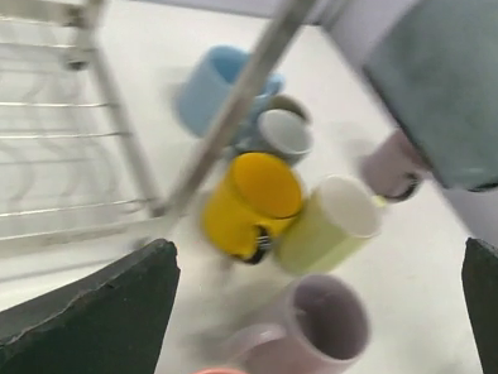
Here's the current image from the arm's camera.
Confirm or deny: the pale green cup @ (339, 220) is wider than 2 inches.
yes
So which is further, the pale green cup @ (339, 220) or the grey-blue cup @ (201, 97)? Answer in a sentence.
Of the two, the pale green cup @ (339, 220) and the grey-blue cup @ (201, 97), the farther is the grey-blue cup.
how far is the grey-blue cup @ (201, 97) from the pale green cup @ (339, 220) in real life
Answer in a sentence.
Measured point to point, the pale green cup @ (339, 220) and the grey-blue cup @ (201, 97) are 23.3 centimeters apart.
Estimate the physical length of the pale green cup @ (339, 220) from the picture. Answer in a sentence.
Judging from the image, the pale green cup @ (339, 220) is about 12.8 centimeters long.
